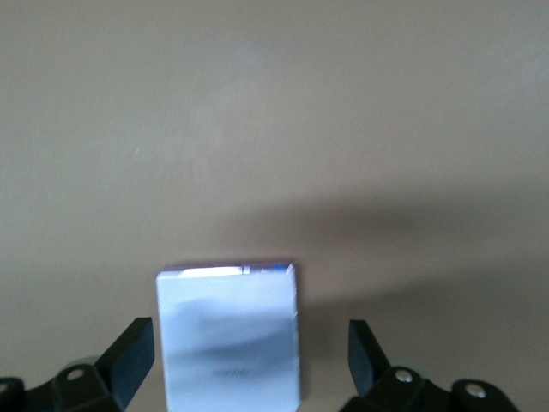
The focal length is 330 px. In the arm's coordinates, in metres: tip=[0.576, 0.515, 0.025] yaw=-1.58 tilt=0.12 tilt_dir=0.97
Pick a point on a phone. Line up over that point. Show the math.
Phone: pixel (227, 315)
Where the gripper would land: (259, 316)
Offset right in the picture ≈ -0.018 m
Offset up in the picture ≈ 0.001 m
Picture right, in the arm's axes = (cos(yaw), sin(yaw)) = (cos(-1.58), sin(-1.58)) = (-0.009, -1.000)
Picture up, in the arm's axes = (-sin(yaw), cos(yaw)) = (1.000, -0.009)
Move = offset right × picture right + offset up × picture up = -0.018 × (-0.009, -1.000) + 0.001 × (1.000, -0.009) = (0.001, 0.018) m
Target = tip + move = (0.576, 0.515) + (0.001, 0.018) = (0.577, 0.533) m
Distance to move = √(0.001² + 0.018²) = 0.018 m
Lined up already (within 0.02 m)? 0.018 < 0.02, so yes
